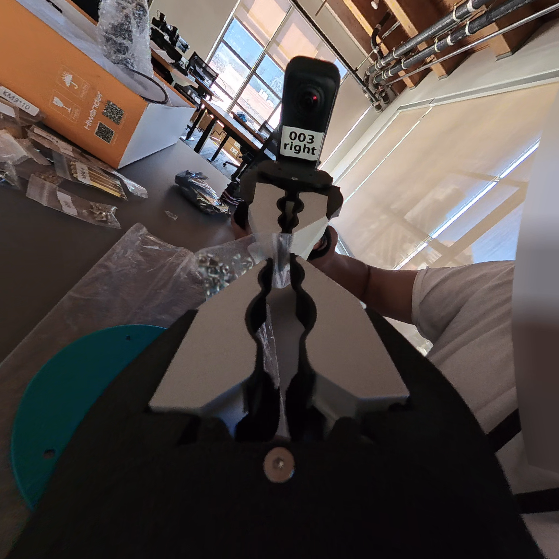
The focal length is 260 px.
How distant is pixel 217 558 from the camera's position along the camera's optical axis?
0.039 m

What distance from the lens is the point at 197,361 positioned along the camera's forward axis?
75mm

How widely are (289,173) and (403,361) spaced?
208 mm

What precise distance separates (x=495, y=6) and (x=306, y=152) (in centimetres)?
362.7

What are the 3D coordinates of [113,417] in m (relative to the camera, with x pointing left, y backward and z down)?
(0.039, -0.062, 0.032)

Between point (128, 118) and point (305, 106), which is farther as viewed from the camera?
point (128, 118)

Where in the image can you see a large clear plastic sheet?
(125,275)

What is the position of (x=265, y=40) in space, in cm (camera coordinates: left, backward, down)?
(24.9, -501.0, -453.2)

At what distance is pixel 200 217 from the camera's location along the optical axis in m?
0.387

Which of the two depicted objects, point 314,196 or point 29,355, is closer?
point 29,355

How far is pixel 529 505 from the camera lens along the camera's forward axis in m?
0.237

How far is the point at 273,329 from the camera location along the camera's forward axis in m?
0.299

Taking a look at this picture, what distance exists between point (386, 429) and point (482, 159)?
10.646ft

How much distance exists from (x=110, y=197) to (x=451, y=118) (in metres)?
4.260

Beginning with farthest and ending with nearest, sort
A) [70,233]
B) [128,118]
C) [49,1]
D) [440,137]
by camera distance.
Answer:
1. [440,137]
2. [49,1]
3. [128,118]
4. [70,233]

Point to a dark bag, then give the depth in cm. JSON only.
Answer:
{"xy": [199, 191], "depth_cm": 39.8}

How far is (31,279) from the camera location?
0.160 meters

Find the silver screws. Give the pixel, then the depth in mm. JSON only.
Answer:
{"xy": [216, 269], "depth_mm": 158}

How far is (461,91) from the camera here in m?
3.210

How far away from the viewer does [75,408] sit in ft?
0.419
